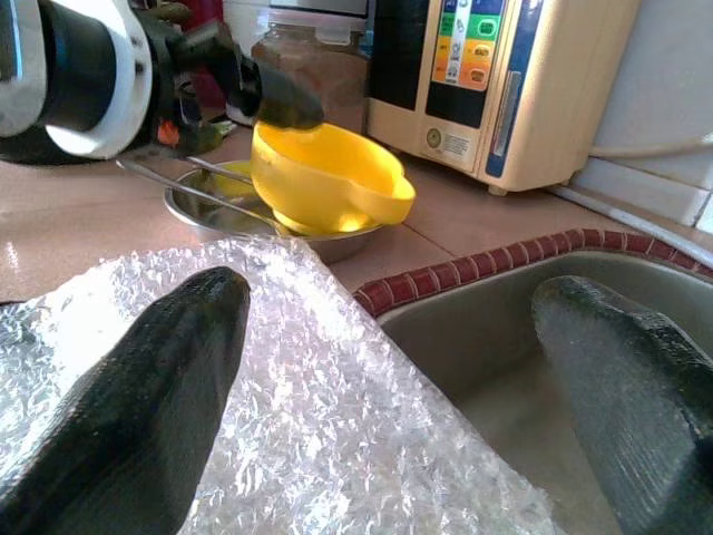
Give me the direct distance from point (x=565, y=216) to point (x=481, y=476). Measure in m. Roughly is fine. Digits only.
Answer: 0.34
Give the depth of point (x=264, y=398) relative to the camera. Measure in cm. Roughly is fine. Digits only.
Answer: 15
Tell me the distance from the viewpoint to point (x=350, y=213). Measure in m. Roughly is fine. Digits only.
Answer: 0.28
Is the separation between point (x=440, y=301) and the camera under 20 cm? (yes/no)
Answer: no
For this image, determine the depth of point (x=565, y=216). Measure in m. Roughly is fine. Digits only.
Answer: 0.41
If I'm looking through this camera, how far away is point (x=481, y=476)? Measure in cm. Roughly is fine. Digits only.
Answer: 13
